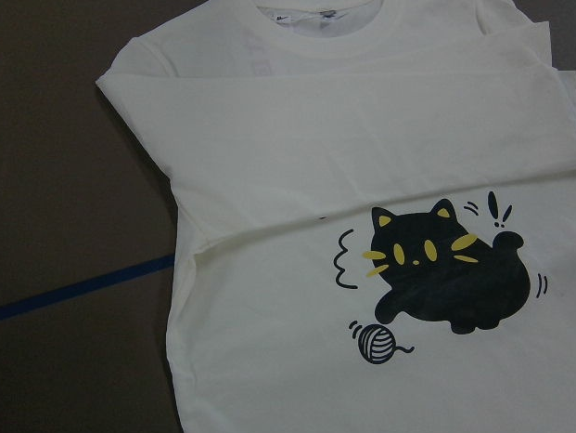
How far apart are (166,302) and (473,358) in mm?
257

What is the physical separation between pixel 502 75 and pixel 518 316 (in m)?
0.261

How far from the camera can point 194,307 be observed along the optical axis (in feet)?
1.100

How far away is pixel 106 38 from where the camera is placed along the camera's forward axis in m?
0.408

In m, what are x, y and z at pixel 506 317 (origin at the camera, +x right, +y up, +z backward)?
(0.192, -0.088, -0.379)

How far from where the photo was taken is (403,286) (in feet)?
1.223

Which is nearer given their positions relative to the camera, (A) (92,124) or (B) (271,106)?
(A) (92,124)

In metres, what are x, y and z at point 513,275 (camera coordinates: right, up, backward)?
(0.206, -0.054, -0.395)

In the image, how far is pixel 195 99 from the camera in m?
0.401

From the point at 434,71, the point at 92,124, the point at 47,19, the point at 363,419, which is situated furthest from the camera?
the point at 434,71

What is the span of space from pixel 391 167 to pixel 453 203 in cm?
6.7

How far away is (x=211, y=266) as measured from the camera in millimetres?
349

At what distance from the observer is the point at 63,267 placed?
332 millimetres

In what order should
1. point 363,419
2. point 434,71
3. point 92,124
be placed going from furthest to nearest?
point 434,71
point 92,124
point 363,419

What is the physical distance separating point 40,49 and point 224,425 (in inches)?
14.24

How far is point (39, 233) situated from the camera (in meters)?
0.337

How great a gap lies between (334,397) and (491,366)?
138mm

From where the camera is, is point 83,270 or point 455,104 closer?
point 83,270

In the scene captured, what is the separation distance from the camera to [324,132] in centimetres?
41.0

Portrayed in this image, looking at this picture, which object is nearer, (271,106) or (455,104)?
(271,106)

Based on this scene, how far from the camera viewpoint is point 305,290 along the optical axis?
356mm

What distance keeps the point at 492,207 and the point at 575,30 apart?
0.945ft

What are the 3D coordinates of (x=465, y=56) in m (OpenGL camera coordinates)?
(0.196, 0.177, -0.478)
